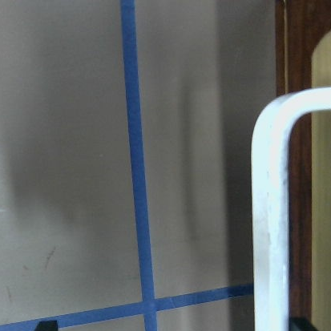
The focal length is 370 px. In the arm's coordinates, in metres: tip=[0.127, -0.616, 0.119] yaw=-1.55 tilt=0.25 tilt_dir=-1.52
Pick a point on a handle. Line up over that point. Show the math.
Handle: at (270, 241)
Spot straight below the gripper: (116, 253)
Gap right in the image ~ 0.034 m
Gap up in the image ~ 0.039 m
Image right, in the arm's axes = (cos(yaw), sin(yaw)) = (cos(-1.55), sin(-1.55)) = (0.021, -1.000)
Image up, in the arm's axes = (-sin(yaw), cos(yaw)) = (1.000, 0.021)
Move = gap right * image right + gap up * image up = 0.034 * (0.021, -1.000) + 0.039 * (1.000, 0.021) = (0.040, -0.033) m
New position = tip + move = (0.127, -0.616) + (0.040, -0.033) = (0.167, -0.649) m
Length of the move = sqrt(0.040**2 + (-0.033)**2) = 0.052 m
Lined up to begin with (within 0.02 m)? 0.052 >= 0.02, so no
